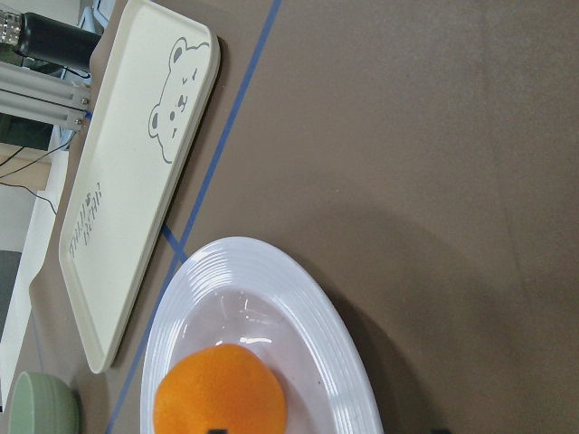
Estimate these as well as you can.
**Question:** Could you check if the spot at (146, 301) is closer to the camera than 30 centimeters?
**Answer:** no

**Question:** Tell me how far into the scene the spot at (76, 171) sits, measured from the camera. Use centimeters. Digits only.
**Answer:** 66.8

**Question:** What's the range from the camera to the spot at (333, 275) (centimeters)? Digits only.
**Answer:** 24.0

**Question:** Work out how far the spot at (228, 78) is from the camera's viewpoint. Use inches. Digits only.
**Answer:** 13.8

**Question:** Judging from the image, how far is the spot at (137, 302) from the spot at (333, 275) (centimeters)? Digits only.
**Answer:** 27.7

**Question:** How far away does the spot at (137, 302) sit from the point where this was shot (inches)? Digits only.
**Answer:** 17.3

